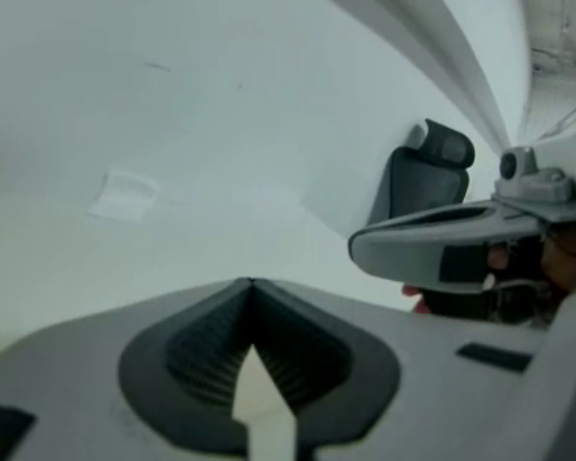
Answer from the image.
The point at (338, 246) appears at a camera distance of 53.0 cm.
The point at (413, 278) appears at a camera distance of 12.1 cm.
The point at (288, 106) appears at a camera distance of 49.8 cm.
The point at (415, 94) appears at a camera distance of 76.1 cm.
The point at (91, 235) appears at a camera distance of 30.2 cm.
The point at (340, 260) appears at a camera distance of 48.4 cm.
